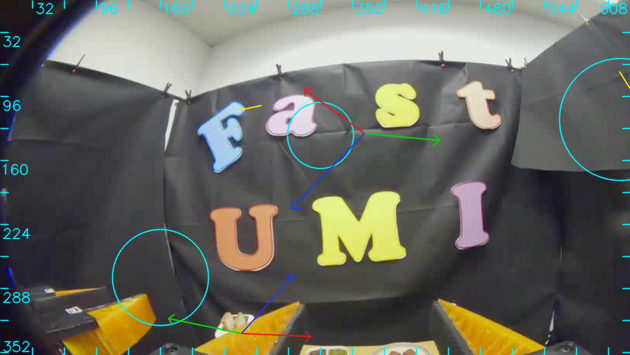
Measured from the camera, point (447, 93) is 1.06 metres away.
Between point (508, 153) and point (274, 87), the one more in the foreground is point (508, 153).
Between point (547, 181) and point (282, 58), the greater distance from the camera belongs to point (282, 58).
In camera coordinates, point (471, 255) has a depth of 0.83 metres.
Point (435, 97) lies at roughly 1.07 metres from the camera.
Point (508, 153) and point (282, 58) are 1.64 metres apart.
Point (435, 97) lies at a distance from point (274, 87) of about 0.80 metres.
